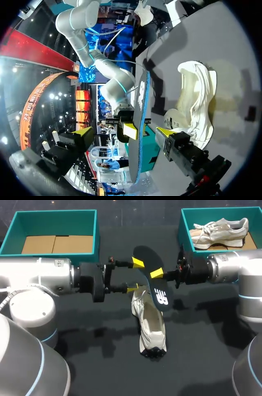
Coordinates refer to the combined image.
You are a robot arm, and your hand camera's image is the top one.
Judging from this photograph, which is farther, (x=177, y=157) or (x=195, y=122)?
(x=195, y=122)

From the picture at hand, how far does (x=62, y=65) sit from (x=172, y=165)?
247.22 inches

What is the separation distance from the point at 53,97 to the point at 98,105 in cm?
344.0

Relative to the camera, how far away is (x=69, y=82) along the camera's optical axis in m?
5.581

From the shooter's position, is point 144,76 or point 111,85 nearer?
point 144,76

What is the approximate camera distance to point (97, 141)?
232.47 inches

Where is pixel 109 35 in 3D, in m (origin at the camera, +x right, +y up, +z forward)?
(-0.528, 1.761, 1.981)

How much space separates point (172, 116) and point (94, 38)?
2590 millimetres

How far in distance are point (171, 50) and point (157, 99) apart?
294 mm

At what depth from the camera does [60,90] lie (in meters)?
4.486

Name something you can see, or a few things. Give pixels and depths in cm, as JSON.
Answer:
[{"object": "insole", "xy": [140, 118], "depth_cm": 14.6}, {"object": "shoe", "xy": [197, 102], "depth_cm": 14.0}]

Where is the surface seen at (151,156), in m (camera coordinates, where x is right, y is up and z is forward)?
(0.139, -0.352, 0.416)

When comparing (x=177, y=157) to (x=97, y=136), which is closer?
(x=177, y=157)

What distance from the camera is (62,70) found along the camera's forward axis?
433.0 cm

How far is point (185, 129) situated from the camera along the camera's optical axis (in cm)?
15.7

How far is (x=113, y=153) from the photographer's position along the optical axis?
456.5 cm

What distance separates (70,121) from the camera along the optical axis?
5764mm

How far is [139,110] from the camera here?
0.518 feet
